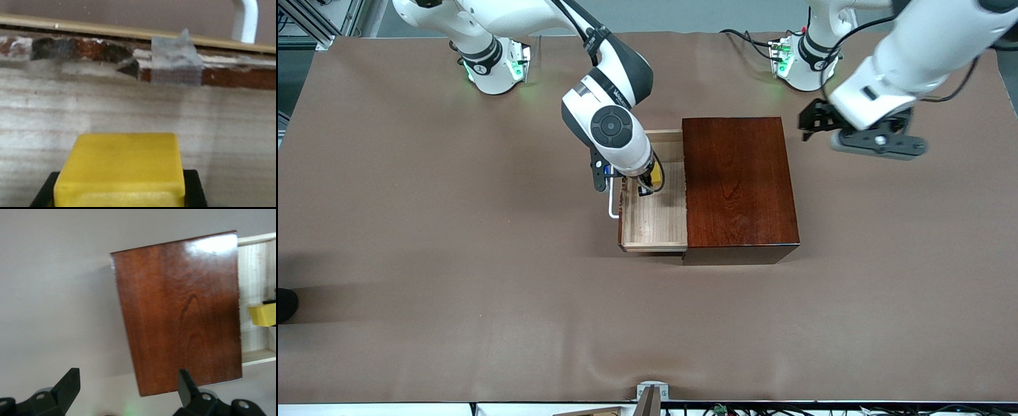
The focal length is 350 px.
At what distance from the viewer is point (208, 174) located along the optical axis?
23.1 centimetres

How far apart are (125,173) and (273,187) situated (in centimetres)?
14.7

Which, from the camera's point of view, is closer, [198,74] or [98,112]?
[198,74]

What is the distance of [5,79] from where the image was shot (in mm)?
189

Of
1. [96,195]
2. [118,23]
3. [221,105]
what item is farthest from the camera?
[118,23]

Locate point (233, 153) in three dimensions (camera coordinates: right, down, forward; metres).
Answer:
(0.062, 0.032, 0.229)

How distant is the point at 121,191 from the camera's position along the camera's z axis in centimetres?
13.0

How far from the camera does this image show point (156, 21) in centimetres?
30.9

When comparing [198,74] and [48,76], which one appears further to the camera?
[48,76]

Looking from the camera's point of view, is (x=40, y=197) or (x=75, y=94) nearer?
(x=40, y=197)

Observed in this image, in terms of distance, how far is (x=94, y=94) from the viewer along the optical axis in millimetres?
200

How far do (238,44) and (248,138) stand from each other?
8.3cm

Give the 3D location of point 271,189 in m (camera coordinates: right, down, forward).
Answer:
(0.091, 0.058, 0.243)

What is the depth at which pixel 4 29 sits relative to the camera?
0.468 feet

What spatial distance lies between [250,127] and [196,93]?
0.045 m

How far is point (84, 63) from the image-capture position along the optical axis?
14.7 centimetres

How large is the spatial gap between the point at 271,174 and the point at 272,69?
12.1 cm

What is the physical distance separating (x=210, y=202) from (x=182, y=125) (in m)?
0.061

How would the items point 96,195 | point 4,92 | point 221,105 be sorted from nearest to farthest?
point 96,195 → point 4,92 → point 221,105

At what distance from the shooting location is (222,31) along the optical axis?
323 millimetres

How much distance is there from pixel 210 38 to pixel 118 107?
6.7 centimetres

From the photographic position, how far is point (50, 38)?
5.26 inches

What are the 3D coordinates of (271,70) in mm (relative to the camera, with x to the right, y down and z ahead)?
(55, -14, 141)
